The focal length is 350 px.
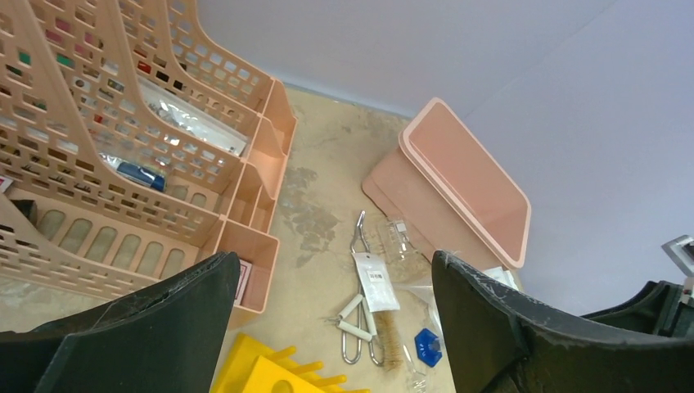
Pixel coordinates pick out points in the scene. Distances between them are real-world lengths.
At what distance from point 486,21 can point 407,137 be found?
331mm

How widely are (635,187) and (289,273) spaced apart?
670mm

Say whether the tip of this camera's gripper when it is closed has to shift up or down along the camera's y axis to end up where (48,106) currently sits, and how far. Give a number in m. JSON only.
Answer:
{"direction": "up", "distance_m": 0.092}

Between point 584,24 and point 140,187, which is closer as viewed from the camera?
point 140,187

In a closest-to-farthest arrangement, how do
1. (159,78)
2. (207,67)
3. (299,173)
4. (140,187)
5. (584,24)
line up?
(140,187), (159,78), (207,67), (299,173), (584,24)

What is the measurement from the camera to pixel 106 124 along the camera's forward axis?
374 mm

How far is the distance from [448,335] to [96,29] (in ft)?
1.141

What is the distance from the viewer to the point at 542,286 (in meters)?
0.796

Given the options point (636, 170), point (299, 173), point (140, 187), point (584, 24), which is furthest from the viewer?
point (584, 24)

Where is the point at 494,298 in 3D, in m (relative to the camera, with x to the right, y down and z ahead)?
(0.037, 0.026, 0.092)

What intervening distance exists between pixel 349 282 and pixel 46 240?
362 millimetres

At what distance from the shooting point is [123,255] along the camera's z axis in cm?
36.6

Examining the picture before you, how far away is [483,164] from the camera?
0.688 metres

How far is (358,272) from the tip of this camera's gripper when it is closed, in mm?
396

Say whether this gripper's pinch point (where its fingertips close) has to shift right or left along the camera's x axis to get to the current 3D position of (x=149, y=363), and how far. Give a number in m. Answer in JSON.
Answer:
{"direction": "left", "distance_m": 0.040}

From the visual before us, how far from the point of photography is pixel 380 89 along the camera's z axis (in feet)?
2.516

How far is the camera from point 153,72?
0.410 meters

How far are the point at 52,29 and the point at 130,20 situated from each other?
0.287ft

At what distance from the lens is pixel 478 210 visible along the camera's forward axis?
0.743 m

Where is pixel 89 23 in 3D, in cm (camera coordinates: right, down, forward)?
(-21.6, -14.5, 28.5)

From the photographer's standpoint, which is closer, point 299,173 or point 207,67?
point 207,67

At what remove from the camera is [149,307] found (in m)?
0.085

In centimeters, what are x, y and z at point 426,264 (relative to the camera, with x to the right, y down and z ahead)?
(13.7, 11.8, 64.8)

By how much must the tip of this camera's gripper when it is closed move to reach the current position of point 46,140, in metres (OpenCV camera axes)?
(-0.240, -0.073, 0.133)

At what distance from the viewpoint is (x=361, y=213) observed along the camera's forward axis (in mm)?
608

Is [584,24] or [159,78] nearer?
[159,78]

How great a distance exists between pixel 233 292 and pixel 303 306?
1.111 feet
